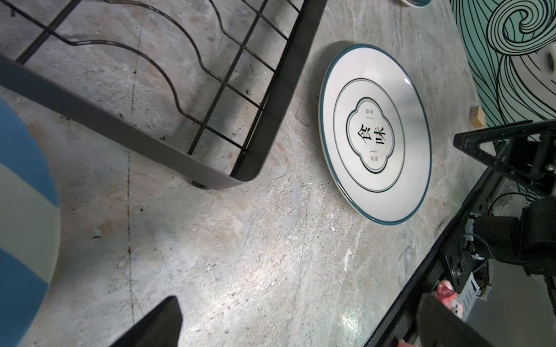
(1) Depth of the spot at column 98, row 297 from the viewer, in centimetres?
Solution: about 16.1 cm
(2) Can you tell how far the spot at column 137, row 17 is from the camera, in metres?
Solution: about 0.181 m
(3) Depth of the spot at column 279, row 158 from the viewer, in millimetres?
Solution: about 232 mm
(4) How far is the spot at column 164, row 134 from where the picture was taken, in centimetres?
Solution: about 18.5 cm
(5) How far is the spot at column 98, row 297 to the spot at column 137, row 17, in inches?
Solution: about 6.8 in
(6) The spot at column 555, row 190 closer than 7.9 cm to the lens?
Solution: no
